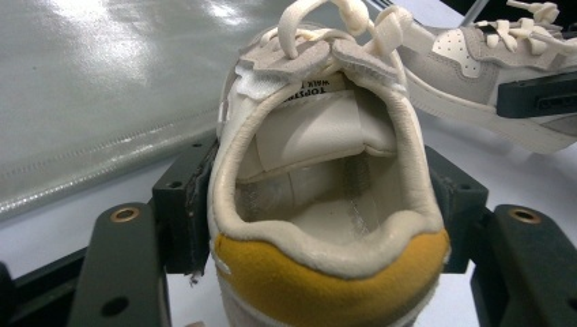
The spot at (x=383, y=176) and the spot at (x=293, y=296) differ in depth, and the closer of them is the spot at (x=293, y=296).
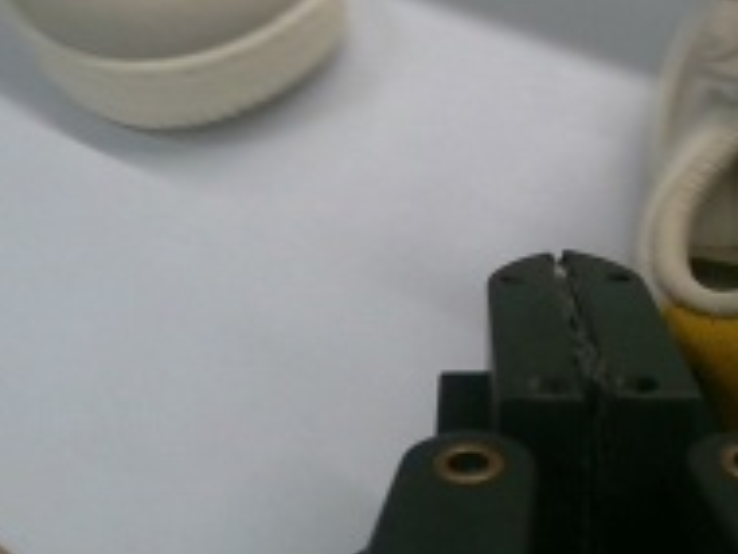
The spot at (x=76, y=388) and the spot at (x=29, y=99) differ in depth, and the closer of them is the spot at (x=76, y=388).
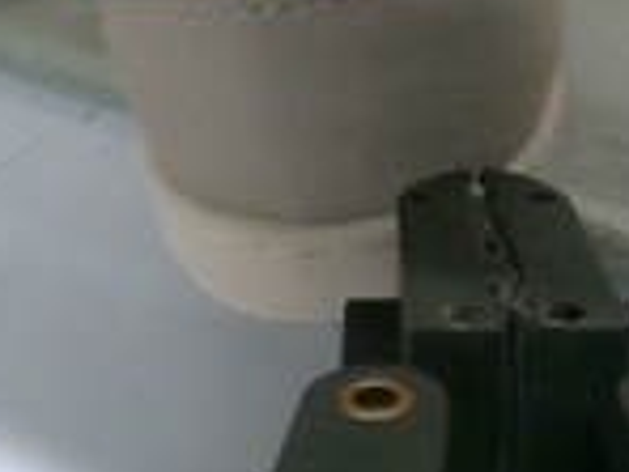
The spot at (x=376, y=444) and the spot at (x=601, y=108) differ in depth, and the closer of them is the spot at (x=376, y=444).
